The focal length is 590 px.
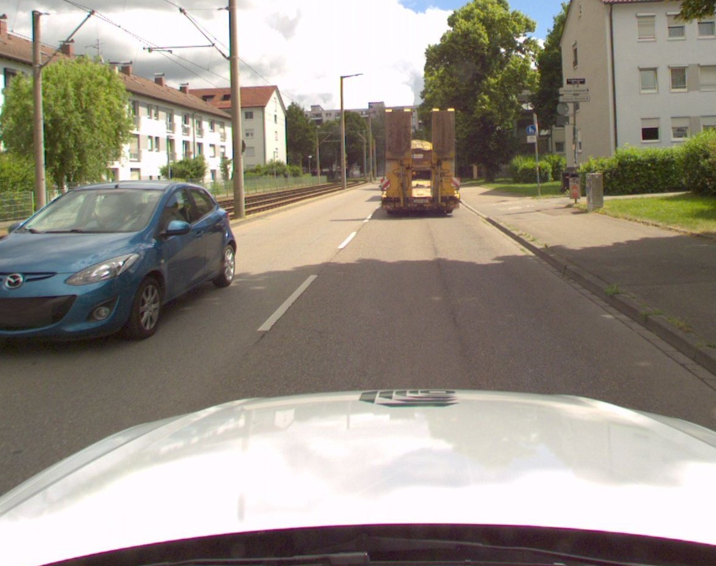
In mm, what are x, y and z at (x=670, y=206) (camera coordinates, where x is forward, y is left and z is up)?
(15084, -8420, 1988)

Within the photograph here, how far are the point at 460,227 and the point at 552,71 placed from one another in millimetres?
38850

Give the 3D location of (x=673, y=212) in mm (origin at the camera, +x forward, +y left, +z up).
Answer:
(13562, -7658, 1654)

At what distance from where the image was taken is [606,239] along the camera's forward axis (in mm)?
10824

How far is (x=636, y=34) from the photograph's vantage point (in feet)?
87.7

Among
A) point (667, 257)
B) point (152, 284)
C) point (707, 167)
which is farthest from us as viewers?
point (707, 167)

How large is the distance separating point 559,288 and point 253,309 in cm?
369

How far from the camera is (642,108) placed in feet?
89.9

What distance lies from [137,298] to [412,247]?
6540mm

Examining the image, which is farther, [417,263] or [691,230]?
[691,230]

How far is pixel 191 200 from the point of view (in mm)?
7787

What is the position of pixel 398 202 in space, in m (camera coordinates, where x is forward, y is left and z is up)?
(18.64, -1.37, 2.56)

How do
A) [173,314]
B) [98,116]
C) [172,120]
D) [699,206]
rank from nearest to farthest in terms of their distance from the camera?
[173,314]
[699,206]
[98,116]
[172,120]

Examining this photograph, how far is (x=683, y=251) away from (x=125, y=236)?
7.80 m

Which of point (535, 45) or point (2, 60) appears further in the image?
point (535, 45)

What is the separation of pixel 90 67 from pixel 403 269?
1111 inches

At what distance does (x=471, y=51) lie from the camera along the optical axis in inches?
1913

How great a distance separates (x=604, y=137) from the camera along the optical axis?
29055 mm

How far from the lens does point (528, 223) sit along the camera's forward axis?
1486 cm

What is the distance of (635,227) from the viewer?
39.1 feet

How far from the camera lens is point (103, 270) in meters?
5.67

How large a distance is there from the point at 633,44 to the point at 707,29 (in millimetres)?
4304

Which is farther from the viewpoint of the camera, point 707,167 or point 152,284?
point 707,167
